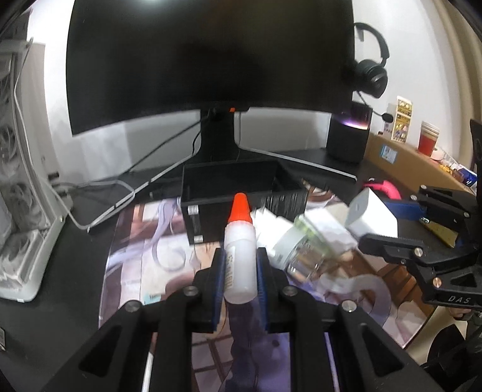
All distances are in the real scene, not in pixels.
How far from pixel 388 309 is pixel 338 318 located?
20.5 cm

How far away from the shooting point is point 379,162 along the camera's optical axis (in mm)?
549

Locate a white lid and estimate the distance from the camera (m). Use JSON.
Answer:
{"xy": [283, 244], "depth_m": 0.203}

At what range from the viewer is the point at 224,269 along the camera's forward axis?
0.099 meters

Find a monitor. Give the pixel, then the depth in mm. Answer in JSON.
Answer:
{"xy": [211, 56], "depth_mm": 261}

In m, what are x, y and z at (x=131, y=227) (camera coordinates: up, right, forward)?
(-0.052, -0.189, 0.295)

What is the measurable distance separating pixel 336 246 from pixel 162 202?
312 mm

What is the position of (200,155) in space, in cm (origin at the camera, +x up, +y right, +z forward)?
(10.8, -10.8, 50.0)

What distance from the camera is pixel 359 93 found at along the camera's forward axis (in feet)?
1.382

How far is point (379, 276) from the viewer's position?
0.208 metres

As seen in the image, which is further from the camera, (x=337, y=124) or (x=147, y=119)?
(x=147, y=119)

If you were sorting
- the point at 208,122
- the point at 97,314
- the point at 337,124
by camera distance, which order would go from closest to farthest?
1. the point at 97,314
2. the point at 208,122
3. the point at 337,124

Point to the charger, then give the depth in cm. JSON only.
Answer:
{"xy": [372, 214], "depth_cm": 13.0}

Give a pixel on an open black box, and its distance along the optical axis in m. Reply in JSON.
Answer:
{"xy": [236, 186], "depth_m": 0.365}

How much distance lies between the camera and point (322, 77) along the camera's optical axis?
13.08 inches

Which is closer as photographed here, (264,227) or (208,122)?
(264,227)

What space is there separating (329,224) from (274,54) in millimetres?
308

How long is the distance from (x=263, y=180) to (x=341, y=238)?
0.192 meters

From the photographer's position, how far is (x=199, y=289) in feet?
0.253

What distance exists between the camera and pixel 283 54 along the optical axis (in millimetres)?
289

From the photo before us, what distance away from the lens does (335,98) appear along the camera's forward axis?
1.208ft

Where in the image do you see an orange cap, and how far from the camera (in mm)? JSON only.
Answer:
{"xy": [240, 210], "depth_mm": 140}
